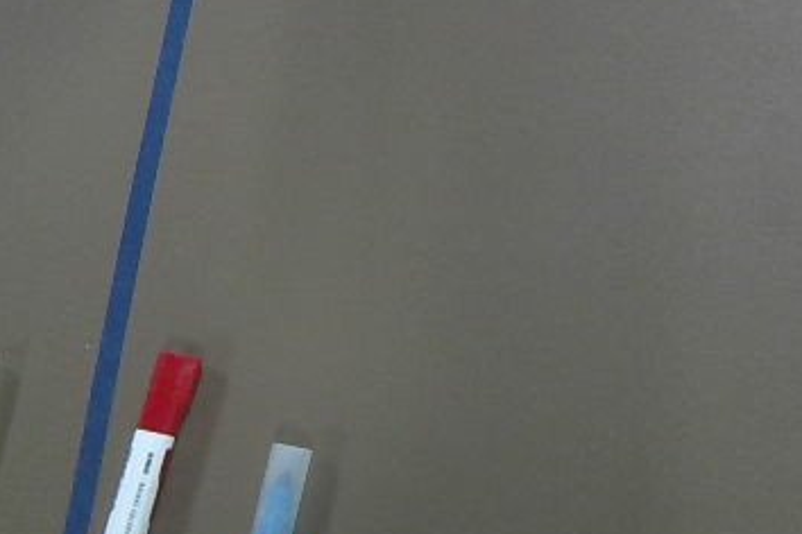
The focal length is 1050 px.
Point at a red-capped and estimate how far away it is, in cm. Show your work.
Position in the image: (177, 372)
Opposite edges: (160, 431), (182, 355)
Size in the image = √((182 - 160)² + (431 - 355)²) = 79 px
Physical size ≈ 3.0 cm
Distance from the camera = focal length · physical size / size in the image = 1050 · 3.0 / 79 = 39.9 cm
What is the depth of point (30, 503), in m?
0.414
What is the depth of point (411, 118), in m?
0.433
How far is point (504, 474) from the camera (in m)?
0.391
